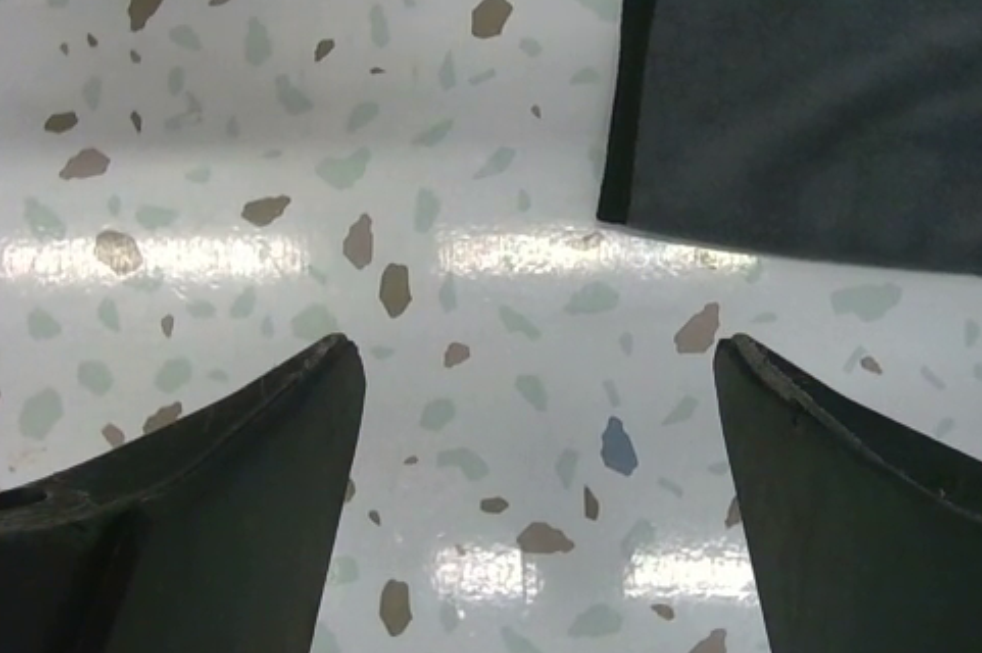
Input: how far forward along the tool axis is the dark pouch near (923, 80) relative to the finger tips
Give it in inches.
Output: 6.2 in.
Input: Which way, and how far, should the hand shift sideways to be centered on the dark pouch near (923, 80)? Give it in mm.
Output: Close to 142 mm to the right.
